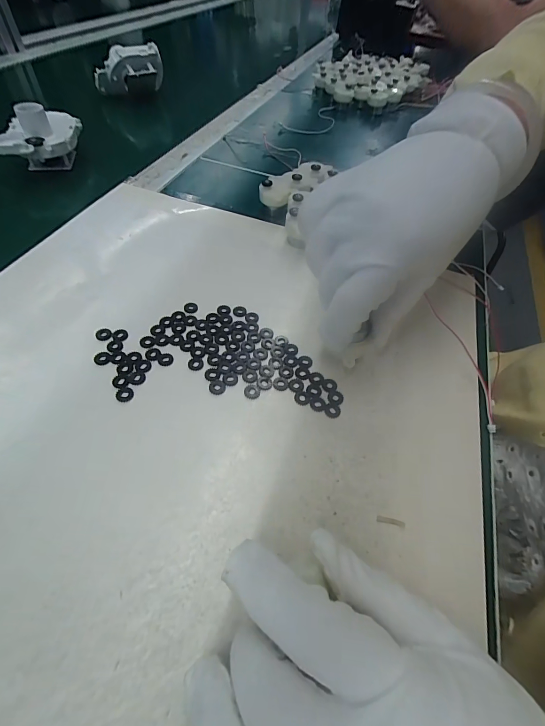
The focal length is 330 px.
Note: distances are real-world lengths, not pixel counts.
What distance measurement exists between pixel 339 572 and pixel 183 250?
28.3cm

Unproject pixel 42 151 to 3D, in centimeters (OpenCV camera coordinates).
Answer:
(-23.7, -21.8, 34.3)

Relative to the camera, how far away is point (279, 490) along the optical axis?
0.19m

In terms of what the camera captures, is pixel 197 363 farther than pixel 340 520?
Yes

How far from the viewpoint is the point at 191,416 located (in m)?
0.21

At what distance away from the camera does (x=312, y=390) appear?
9.11 inches

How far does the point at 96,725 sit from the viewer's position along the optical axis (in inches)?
5.19

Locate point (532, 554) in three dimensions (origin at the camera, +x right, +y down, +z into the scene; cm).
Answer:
(16.5, 12.2, 21.2)

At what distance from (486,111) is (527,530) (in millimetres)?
255

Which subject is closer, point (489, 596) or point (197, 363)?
point (489, 596)

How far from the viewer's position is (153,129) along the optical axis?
0.60 m

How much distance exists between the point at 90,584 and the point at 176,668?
0.05m

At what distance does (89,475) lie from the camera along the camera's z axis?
0.19 meters

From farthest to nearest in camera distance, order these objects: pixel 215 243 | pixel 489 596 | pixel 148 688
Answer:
pixel 215 243 → pixel 489 596 → pixel 148 688

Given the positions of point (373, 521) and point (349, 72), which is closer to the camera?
point (373, 521)

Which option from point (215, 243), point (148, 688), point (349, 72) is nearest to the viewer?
point (148, 688)

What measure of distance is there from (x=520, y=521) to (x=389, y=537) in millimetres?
119

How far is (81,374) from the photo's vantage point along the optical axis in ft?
0.74

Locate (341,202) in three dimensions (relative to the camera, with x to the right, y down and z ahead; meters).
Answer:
(0.039, -0.091, 0.188)

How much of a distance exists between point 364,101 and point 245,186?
0.34 m

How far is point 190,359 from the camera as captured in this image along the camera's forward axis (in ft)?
0.78

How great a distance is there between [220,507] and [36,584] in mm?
90

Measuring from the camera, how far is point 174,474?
0.630 ft
